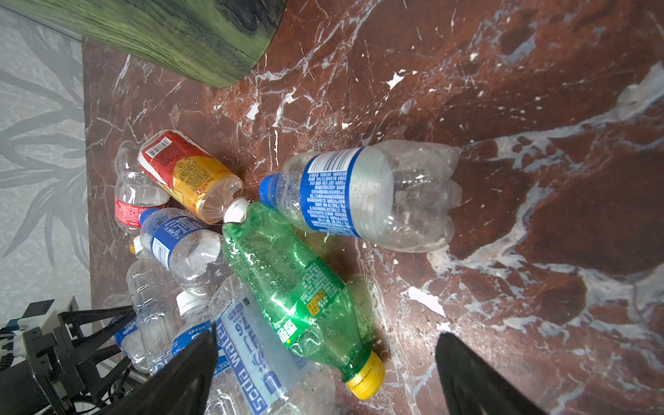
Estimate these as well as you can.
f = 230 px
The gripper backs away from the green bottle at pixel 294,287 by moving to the right.
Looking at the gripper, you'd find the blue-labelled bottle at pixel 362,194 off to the right in this shot.
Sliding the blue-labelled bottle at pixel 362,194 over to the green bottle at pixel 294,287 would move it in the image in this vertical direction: down.
